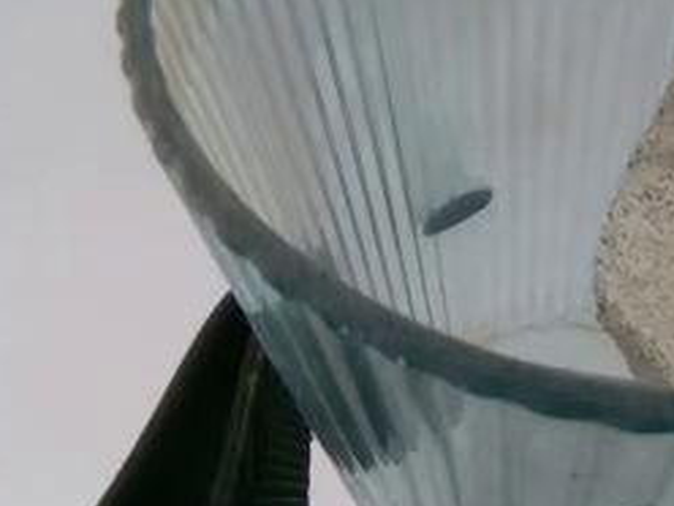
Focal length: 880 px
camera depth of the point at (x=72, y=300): 0.454 meters
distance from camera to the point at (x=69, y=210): 0.419 meters
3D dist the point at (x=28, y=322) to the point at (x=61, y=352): 0.024 meters
